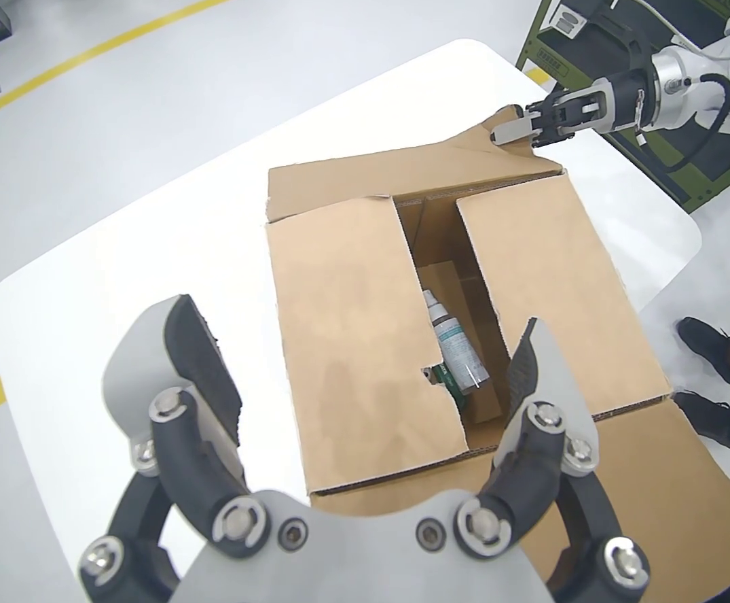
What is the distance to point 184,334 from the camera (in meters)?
0.09

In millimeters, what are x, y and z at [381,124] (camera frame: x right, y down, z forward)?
(29, -301, 552)

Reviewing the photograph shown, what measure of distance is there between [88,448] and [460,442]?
0.43 m

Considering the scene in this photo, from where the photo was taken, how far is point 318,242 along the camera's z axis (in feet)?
0.99

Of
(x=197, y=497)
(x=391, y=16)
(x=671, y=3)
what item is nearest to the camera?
(x=197, y=497)

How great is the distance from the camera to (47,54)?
1543 mm

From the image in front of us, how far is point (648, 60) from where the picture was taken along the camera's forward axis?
0.942ft

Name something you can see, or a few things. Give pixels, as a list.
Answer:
- teal label (451, 345)

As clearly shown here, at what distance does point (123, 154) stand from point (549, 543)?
1761mm

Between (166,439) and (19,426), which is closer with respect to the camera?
(166,439)

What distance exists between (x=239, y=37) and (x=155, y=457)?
2.13 m

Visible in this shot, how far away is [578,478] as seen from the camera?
0.08 meters

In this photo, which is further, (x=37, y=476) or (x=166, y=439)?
(x=37, y=476)

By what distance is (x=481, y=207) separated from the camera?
1.059 feet

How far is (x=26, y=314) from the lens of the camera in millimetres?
429

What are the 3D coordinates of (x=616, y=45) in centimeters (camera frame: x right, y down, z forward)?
(80.0, -81.5, 96.1)

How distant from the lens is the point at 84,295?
43.9 centimetres
